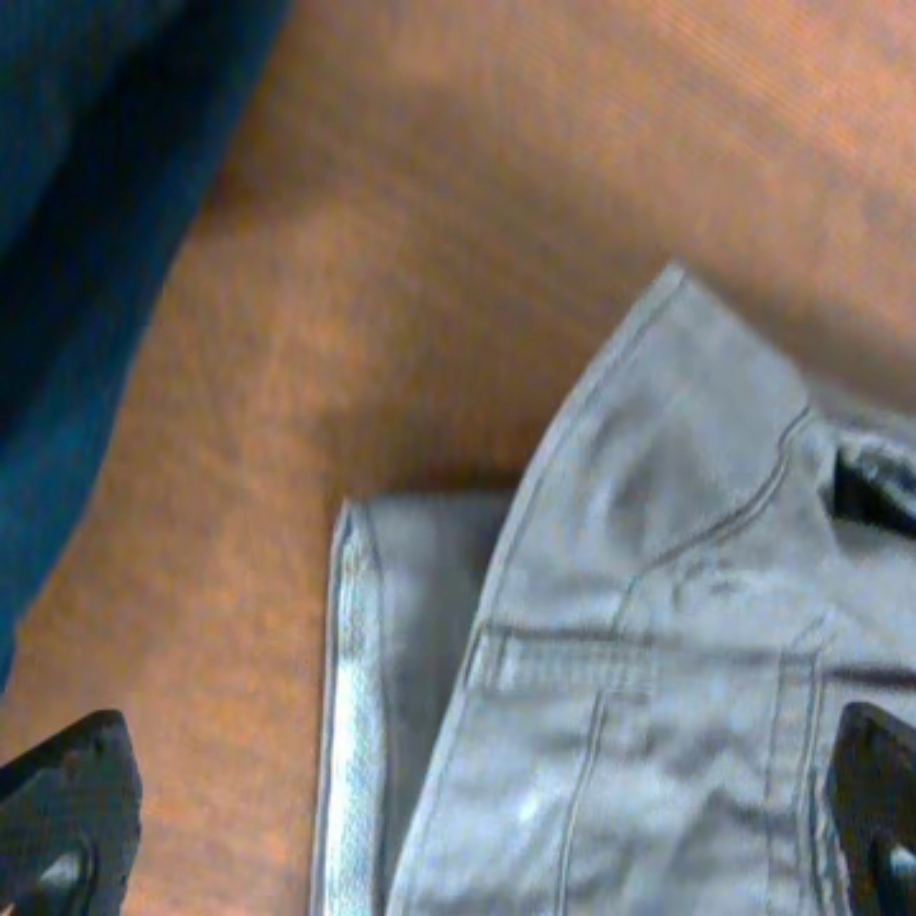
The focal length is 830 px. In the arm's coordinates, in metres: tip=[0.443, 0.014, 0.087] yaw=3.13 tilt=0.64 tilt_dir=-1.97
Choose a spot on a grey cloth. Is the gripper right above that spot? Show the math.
Grey cloth: pixel (769, 555)
Spot straight below the gripper: (386, 672)
Offset right in the image ≈ 0.075 m
Offset up in the image ≈ 0.024 m
Image right, in the arm's axes = (cos(yaw), sin(yaw)) = (cos(3.13), sin(3.13)) = (-1.000, 0.012)
Image up, in the arm's axes = (-sin(yaw), cos(yaw)) = (-0.012, -1.000)
Move = offset right × image right + offset up × image up = 0.075 × (-1.000, 0.012) + 0.024 × (-0.012, -1.000) = (-0.075, -0.023) m
Goal = tip + move = (0.443, 0.014) + (-0.075, -0.023) = (0.368, -0.009) m
Length of the move = √((-0.075)² + (-0.023)²) = 0.078 m
Lined up (within 0.02 m)? 0.078 ≥ 0.02, so no
